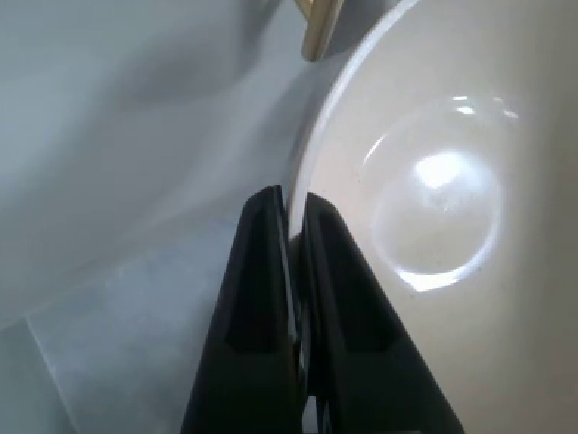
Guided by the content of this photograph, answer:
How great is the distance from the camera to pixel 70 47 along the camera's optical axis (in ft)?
0.592

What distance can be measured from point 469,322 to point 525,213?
44mm

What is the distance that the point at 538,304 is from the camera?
0.577 feet

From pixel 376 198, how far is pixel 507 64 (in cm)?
5.6

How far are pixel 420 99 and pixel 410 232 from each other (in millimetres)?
45

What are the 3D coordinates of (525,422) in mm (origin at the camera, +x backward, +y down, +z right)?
(-157, 66, 75)

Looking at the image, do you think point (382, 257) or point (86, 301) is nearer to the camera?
point (382, 257)

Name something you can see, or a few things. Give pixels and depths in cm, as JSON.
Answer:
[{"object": "bowl", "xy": [521, 225], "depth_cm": 17.8}]

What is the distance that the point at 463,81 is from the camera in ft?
0.512

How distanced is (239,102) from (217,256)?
0.466 m

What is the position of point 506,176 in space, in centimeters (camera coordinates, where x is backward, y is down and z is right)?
(-17.4, -1.4, 7.6)

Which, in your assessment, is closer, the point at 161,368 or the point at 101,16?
the point at 101,16

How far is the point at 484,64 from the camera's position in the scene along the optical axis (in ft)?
0.499

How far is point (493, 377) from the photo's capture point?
167mm

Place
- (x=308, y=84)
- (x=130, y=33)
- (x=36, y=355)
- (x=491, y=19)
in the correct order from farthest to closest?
(x=36, y=355)
(x=308, y=84)
(x=130, y=33)
(x=491, y=19)

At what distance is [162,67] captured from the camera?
23.2 centimetres

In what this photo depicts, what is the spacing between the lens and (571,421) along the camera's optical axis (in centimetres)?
15.3

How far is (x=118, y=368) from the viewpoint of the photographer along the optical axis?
2.424ft
